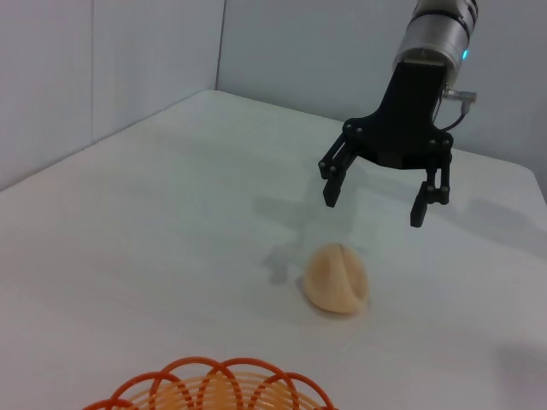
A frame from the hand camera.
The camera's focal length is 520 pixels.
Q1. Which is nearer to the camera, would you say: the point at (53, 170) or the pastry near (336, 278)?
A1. the pastry near (336, 278)

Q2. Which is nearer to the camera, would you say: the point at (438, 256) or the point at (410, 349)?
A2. the point at (410, 349)

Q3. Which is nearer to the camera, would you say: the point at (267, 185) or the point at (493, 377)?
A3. the point at (493, 377)

